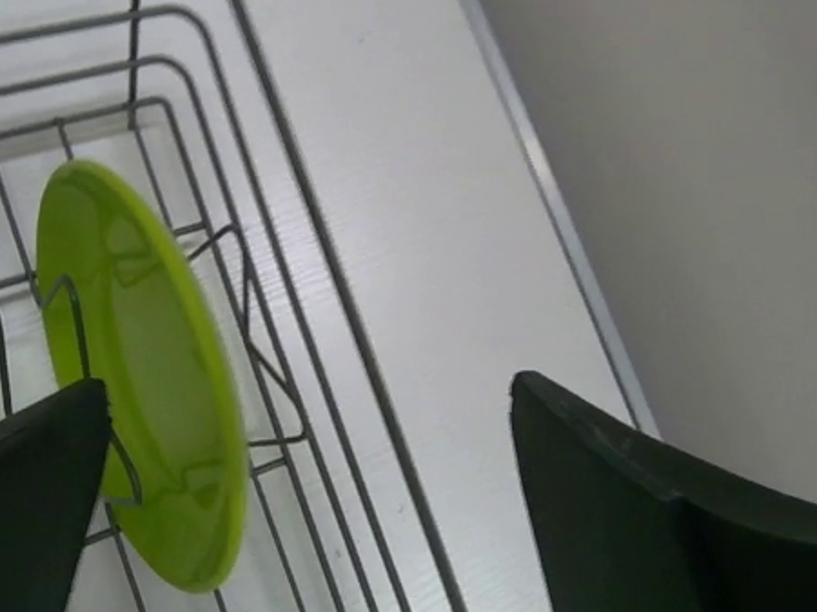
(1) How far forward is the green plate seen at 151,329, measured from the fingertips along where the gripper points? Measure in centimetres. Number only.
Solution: 4.6
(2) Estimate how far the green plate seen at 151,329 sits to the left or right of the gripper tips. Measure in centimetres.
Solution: left 4.7
